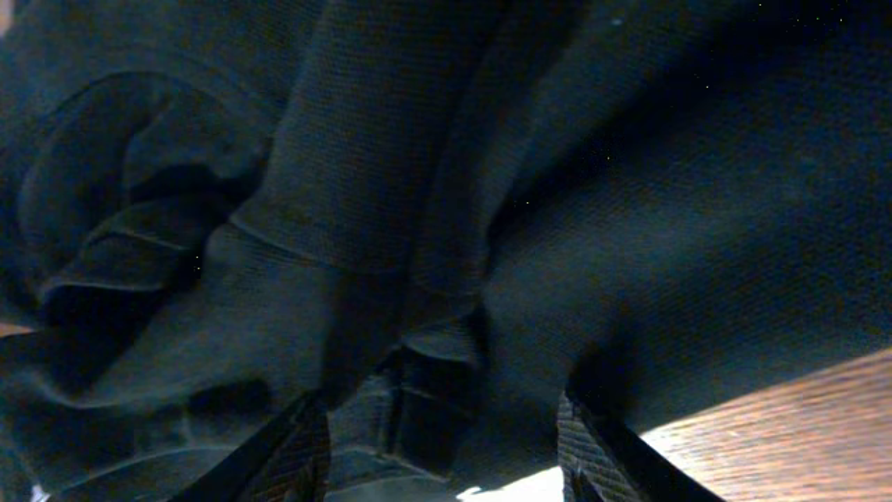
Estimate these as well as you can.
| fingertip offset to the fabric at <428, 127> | Left: 2 millimeters, then up: 57 millimeters, then forward: 10 millimeters |
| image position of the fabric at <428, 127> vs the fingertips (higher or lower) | Higher |
